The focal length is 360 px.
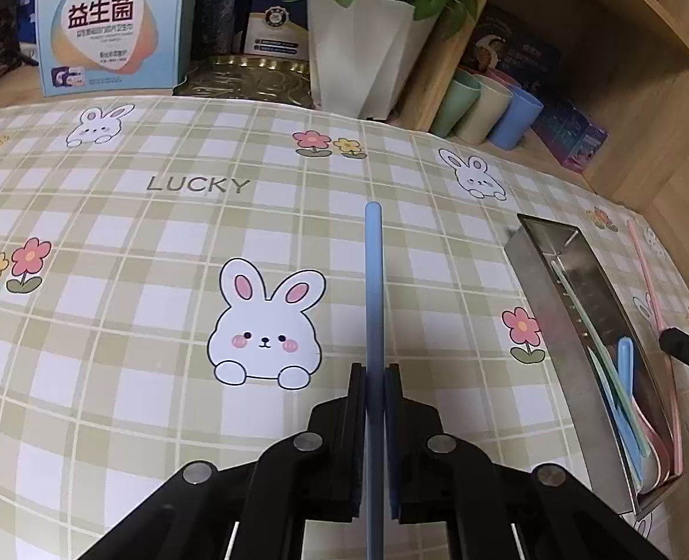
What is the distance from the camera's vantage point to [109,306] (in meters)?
0.20

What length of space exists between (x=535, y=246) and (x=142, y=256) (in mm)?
317

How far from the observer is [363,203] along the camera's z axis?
32.0cm

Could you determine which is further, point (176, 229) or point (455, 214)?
point (455, 214)

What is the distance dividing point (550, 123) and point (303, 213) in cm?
63.9

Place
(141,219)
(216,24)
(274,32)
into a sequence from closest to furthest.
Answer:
(141,219) → (216,24) → (274,32)

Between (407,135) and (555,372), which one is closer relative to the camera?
(555,372)

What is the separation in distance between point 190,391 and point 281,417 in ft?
0.18

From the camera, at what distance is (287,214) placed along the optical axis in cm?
29.0

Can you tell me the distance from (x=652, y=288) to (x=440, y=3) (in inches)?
18.56

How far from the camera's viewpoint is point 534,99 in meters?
0.50

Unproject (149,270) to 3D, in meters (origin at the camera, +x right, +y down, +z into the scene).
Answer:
(-0.137, -0.007, 0.226)

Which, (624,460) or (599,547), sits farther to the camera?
(624,460)

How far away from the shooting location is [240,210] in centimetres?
28.0

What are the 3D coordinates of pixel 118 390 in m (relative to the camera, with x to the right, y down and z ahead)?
(-0.133, 0.063, 0.172)

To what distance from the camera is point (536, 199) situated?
1.380 feet

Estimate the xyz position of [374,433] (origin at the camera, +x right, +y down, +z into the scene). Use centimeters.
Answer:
(0.9, 5.0, 11.0)

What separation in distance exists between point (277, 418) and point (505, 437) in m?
0.15

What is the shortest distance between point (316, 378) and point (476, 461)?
0.493 feet

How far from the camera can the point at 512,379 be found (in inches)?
9.39

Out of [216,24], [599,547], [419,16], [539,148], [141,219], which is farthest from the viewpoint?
[539,148]

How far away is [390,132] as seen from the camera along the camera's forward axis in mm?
422

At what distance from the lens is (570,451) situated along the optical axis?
8.18 inches
